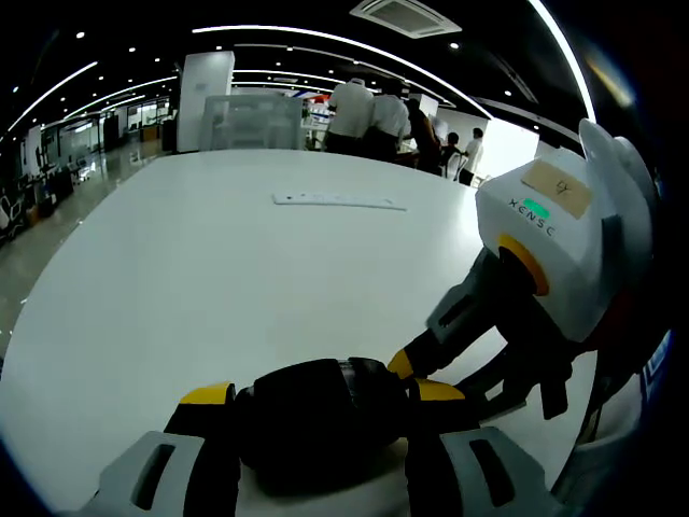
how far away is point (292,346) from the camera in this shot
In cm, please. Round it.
18
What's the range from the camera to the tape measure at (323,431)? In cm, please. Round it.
6
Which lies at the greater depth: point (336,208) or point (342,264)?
point (336,208)
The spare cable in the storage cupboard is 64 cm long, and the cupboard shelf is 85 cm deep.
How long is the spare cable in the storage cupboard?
The spare cable is 64 cm long.
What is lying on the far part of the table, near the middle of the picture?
A thin white strip, like a ruler
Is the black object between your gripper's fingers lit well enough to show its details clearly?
No, it is very dark and most of its details are lost.
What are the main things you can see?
White table, white strip, black object, grippers, people, ceiling lights
